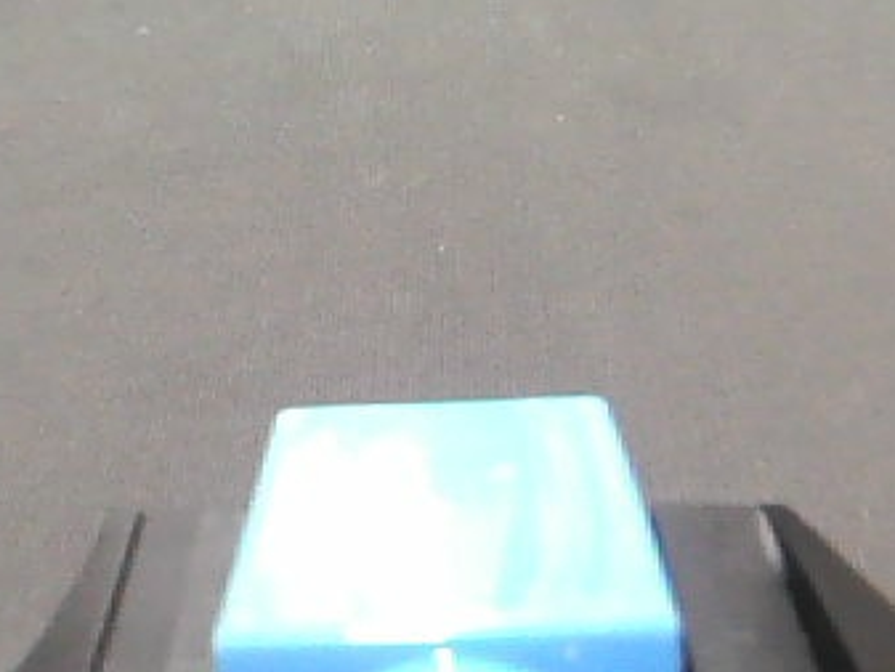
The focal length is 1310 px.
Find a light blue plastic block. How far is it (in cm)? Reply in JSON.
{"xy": [458, 545], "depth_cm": 9.8}
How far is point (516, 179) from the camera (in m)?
0.555
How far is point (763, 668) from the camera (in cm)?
9.5
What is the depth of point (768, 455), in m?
0.438
